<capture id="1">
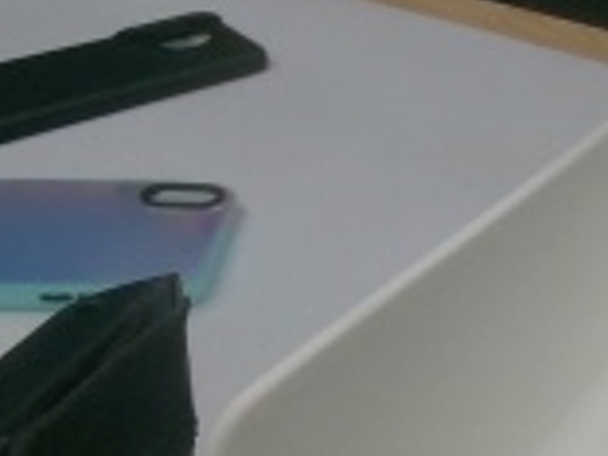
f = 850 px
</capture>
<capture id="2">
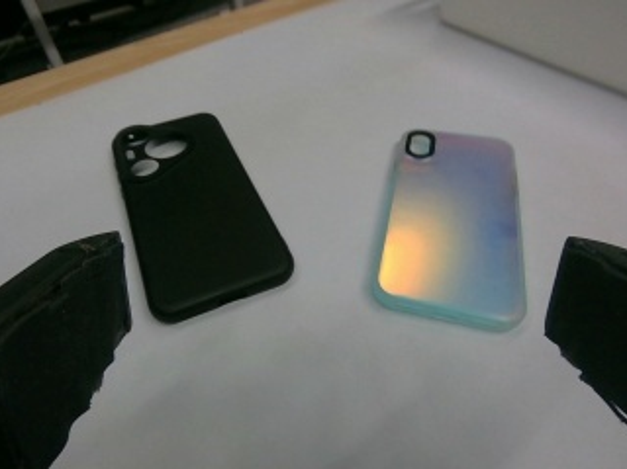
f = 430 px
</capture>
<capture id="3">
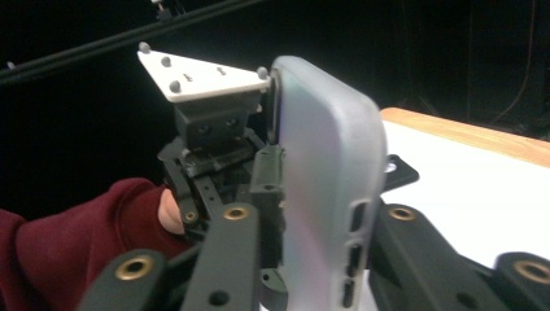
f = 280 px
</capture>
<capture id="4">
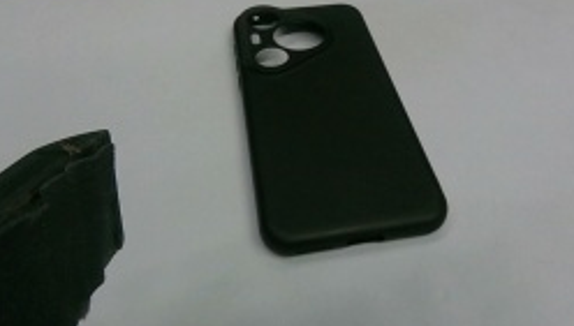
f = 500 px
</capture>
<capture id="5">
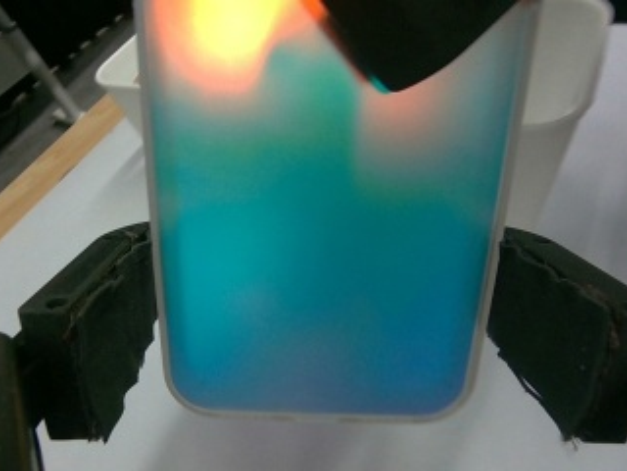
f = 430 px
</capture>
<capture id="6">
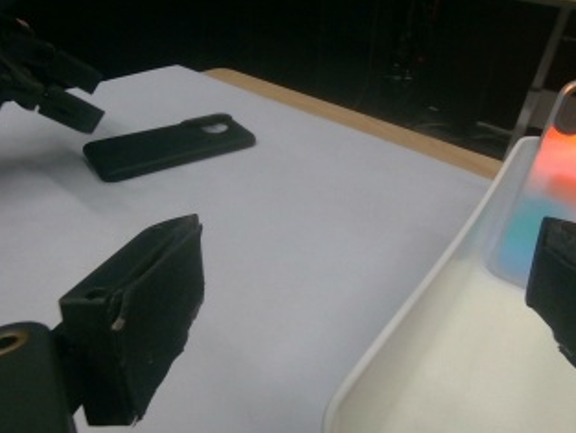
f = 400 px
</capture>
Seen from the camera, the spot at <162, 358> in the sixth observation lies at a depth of 7.8 centimetres.
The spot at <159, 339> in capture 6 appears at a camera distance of 7.7 centimetres.
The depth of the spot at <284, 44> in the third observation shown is 123.3 centimetres.
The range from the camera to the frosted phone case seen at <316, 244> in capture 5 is 8.0 centimetres.
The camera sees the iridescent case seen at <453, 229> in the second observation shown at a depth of 25.1 centimetres.
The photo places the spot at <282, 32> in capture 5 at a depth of 6.7 centimetres.
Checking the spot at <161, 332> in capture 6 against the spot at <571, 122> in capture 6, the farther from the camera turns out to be the spot at <571, 122> in capture 6.
